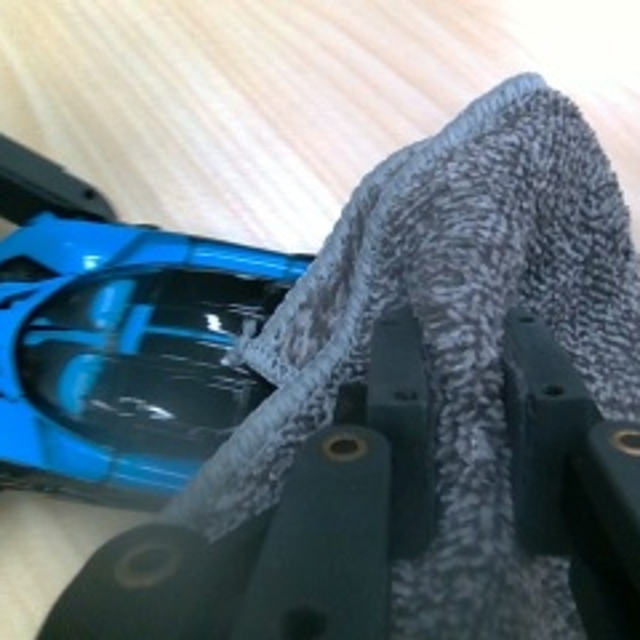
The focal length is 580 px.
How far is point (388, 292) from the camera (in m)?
0.094
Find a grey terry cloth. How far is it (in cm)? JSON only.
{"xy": [484, 228], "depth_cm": 8.7}
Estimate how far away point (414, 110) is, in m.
0.198
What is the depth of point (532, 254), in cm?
9.6
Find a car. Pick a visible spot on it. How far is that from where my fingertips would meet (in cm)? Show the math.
Where the fingertips would meet: at (447, 353), depth ≈ 11.2 cm
Car: at (76, 393), depth ≈ 12.5 cm
Forward = object depth - fingertip depth = 12.5 - 11.2 = 1.3 cm
Right of the fingertips ≈ -7.9 cm
Down from the fingertips ≈ 1.0 cm
Distance = sqrt(forward^2 + right^2 + down^2) = sqrt(1.3^2 + (-7.9)^2 + 1.0^2) = 8.1 cm
